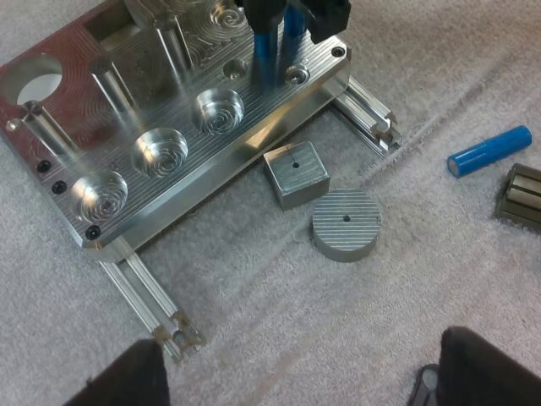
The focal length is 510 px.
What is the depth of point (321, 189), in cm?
40.0
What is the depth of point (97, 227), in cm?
35.2
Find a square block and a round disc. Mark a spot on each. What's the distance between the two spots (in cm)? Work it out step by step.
Square block: pixel (293, 173), depth ≈ 39.0 cm
Round disc: pixel (346, 223), depth ≈ 37.2 cm
Gap in the image plane ≈ 5.3 cm
Depth gap = 39.0 - 37.2 = 1.8 cm
Total distance = √(gap in the image plane² + depth gap²) = √(5.3² + 1.8²) = 5.6 cm
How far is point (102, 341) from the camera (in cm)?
37.8
